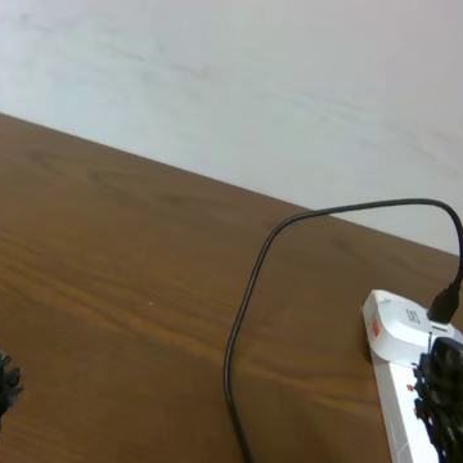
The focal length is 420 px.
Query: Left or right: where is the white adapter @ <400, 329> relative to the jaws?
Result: right
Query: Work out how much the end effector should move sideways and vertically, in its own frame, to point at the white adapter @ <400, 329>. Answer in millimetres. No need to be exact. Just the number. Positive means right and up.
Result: 150, -136
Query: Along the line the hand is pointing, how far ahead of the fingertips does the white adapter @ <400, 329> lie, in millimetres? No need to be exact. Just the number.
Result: 193
